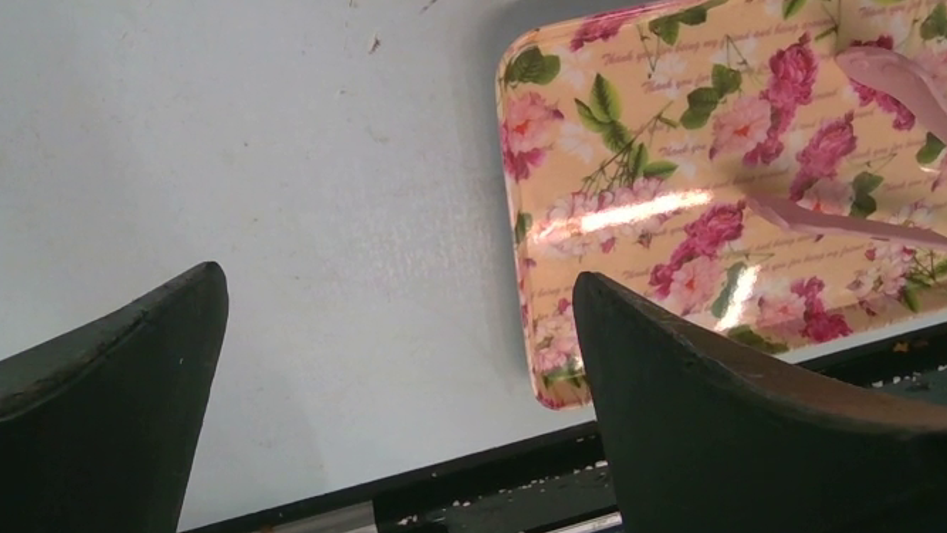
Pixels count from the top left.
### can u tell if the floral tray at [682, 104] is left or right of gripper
right

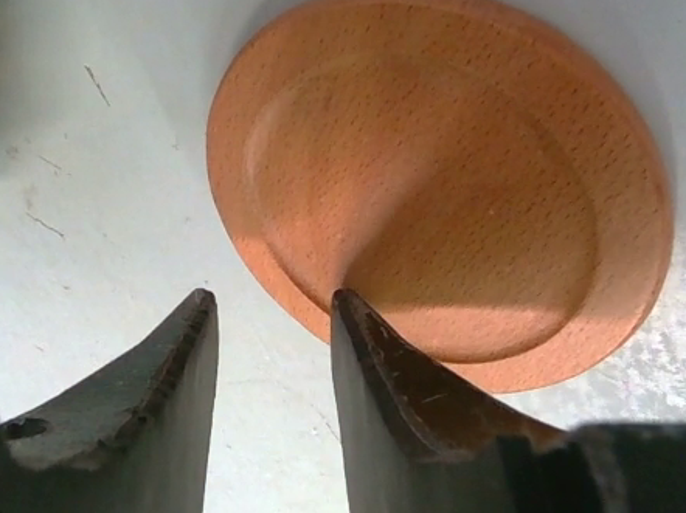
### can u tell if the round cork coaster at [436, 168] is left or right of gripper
right

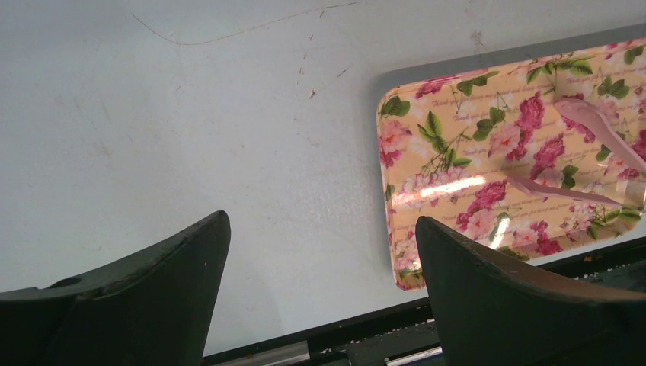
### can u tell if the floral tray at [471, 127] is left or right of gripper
right

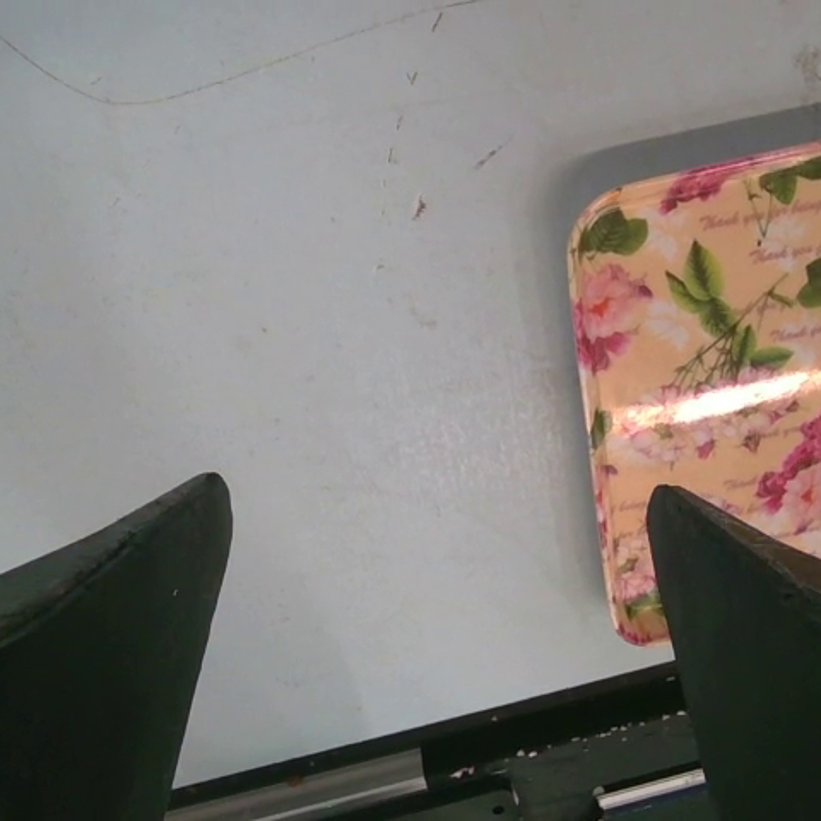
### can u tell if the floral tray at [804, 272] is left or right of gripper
right

